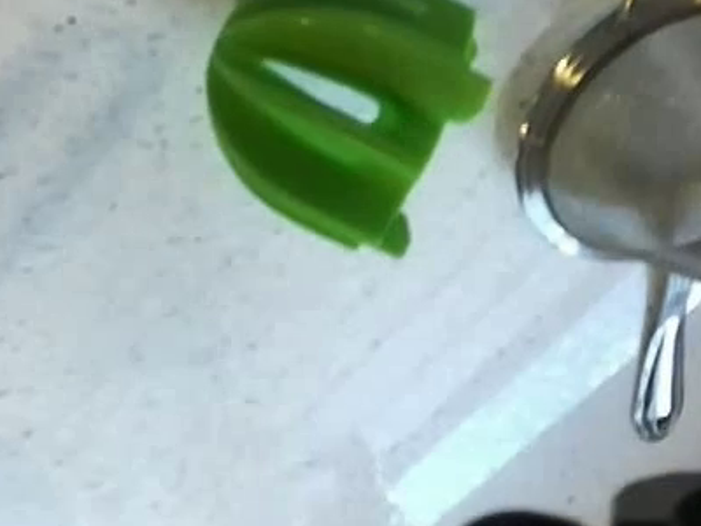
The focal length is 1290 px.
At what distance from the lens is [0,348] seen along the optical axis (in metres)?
0.378

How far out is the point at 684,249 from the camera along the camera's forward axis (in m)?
0.371

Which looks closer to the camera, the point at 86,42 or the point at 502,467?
the point at 86,42

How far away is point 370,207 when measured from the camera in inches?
11.11

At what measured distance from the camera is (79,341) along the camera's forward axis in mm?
381

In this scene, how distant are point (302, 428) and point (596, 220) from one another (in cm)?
13.5

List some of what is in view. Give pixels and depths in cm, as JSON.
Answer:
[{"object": "strainer", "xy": [654, 120], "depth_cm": 33.8}]

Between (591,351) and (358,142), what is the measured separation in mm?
199

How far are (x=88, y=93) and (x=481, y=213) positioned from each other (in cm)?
11.3

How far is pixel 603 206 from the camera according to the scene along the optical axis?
0.358m

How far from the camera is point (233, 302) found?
38.3 cm

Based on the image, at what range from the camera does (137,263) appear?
0.362 meters

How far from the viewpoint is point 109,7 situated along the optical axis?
0.296 meters

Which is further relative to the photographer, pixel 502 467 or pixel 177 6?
pixel 502 467

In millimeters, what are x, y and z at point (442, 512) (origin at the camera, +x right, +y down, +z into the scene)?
(37, 100, 516)

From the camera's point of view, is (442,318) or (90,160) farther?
(442,318)

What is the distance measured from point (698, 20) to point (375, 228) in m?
0.107

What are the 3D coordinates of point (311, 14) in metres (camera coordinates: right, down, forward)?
(-0.007, -0.050, 0.274)
